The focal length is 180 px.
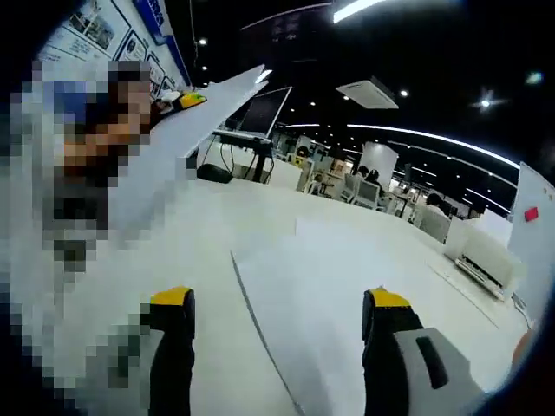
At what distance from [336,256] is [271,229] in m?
0.103

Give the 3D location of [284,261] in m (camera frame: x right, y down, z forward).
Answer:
(0.007, 0.057, 0.199)

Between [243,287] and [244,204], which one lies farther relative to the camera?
[244,204]

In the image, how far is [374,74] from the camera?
2161 mm

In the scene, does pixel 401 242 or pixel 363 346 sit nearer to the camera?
pixel 363 346

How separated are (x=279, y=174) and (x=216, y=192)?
5.646 ft

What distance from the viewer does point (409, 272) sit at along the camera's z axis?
0.828 feet

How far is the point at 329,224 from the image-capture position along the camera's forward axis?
1.266ft

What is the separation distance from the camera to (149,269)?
115mm

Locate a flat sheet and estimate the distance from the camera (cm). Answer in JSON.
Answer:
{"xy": [347, 287], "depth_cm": 17.8}

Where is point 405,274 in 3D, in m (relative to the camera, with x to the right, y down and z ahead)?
(0.215, 0.108, 0.241)

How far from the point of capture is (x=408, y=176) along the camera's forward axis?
287.3 centimetres

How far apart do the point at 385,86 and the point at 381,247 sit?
3425mm

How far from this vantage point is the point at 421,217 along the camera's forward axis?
72.13 inches

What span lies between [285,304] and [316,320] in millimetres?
29

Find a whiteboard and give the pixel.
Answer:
(533, 234)

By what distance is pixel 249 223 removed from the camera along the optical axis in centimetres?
26.6

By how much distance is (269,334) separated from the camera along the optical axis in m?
0.101

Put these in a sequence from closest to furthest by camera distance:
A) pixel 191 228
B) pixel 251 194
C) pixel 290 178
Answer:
pixel 191 228 < pixel 251 194 < pixel 290 178
